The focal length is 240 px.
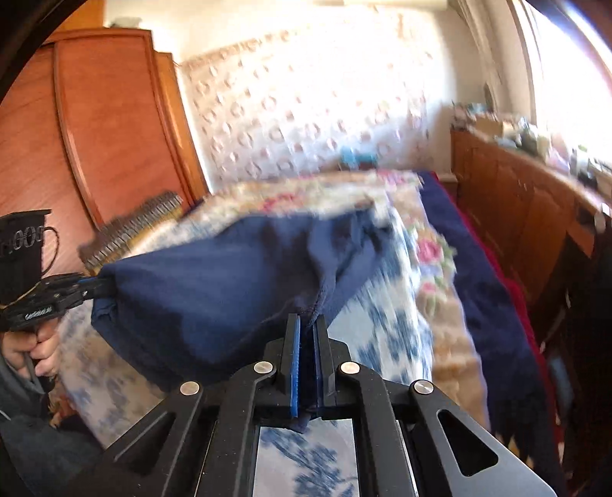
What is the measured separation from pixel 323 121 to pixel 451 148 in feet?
3.937

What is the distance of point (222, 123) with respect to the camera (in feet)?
6.855

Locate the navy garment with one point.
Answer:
(214,284)

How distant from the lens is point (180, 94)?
194.3 cm

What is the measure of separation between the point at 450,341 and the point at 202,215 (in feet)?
4.422

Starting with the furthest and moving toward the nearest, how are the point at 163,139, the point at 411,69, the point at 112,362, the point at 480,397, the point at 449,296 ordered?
the point at 411,69 > the point at 163,139 > the point at 449,296 > the point at 480,397 > the point at 112,362

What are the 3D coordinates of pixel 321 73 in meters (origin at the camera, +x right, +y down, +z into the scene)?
(0.138, -1.533, 1.744)

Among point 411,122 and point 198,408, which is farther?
point 411,122

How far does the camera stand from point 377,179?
146.2 centimetres

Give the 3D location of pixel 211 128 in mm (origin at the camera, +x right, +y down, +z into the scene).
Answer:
(-934, -1213, 2131)

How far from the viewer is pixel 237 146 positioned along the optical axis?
2207 mm

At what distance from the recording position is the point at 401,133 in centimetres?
193.9

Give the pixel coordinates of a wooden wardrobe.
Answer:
(99, 126)

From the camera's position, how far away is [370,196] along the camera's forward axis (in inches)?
49.82

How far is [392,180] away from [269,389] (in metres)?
1.551

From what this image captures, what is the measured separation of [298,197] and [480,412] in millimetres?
1263

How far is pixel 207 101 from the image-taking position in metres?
1.977

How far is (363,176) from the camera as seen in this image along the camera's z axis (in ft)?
4.971

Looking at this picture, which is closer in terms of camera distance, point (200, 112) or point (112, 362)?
point (112, 362)
